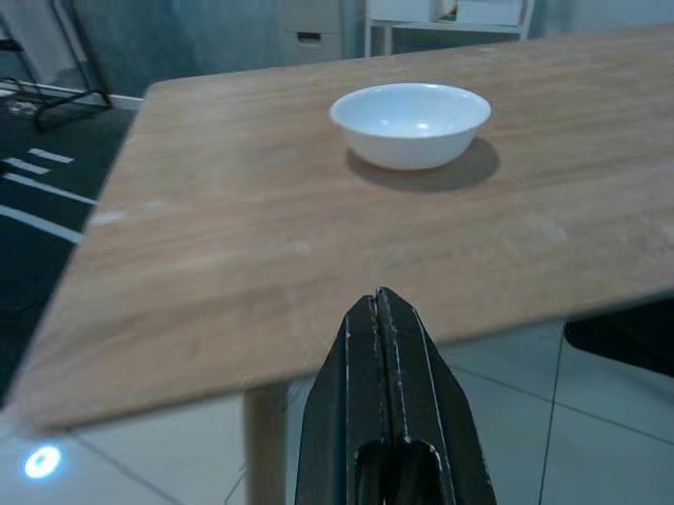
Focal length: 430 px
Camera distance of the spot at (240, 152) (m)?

0.434 meters

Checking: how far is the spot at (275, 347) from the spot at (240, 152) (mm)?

267 millimeters

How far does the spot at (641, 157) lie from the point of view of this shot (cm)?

37.7 centimeters

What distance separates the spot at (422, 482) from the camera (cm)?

6.3 centimeters

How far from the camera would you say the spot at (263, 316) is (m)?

0.242 meters

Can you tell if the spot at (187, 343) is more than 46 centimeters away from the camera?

no

